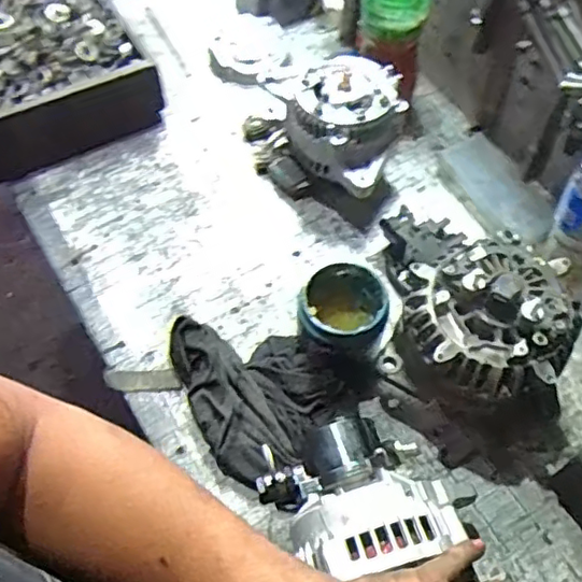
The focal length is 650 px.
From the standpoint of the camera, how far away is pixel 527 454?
0.657m

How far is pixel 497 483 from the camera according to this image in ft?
2.146

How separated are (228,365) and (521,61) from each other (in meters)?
0.489

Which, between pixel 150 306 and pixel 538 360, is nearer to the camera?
pixel 538 360

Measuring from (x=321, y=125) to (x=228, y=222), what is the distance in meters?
0.169

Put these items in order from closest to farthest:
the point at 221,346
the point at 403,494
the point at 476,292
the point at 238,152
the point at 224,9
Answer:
the point at 403,494, the point at 476,292, the point at 221,346, the point at 238,152, the point at 224,9

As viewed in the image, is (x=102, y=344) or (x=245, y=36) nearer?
(x=102, y=344)

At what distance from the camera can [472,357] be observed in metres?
0.550

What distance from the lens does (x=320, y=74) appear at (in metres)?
0.754

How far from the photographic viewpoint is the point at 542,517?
628mm

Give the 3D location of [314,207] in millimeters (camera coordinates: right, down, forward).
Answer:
(30, -106, 826)

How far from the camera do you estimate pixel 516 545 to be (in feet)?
2.018

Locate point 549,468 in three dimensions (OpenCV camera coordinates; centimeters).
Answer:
(26.4, 18.2, 65.6)

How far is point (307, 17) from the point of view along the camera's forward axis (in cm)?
102.7

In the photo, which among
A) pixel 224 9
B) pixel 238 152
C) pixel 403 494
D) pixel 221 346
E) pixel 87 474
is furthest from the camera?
pixel 224 9

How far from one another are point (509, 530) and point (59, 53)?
2.493 feet

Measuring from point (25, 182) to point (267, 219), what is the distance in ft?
1.026

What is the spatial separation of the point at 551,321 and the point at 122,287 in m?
0.470

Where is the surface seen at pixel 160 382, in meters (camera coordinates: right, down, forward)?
(-0.140, 0.098, 0.700)

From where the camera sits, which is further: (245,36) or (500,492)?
(245,36)

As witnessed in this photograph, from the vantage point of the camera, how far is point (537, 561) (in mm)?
607

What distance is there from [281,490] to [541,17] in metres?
0.521

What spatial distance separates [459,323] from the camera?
57.7cm
